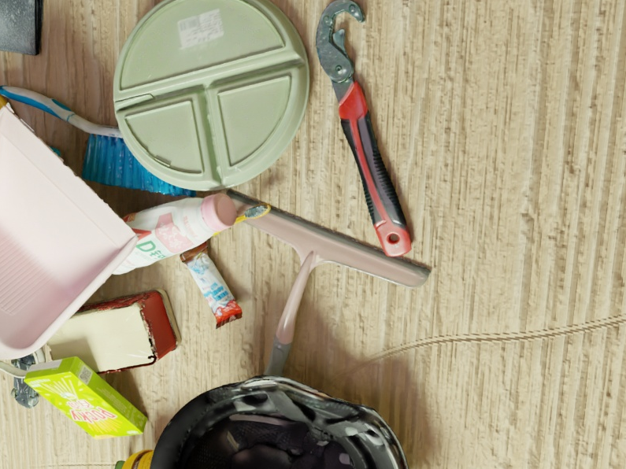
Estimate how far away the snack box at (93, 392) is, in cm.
94.9
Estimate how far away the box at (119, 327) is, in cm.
93.2
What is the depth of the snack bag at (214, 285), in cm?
87.1
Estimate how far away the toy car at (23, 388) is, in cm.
104.7
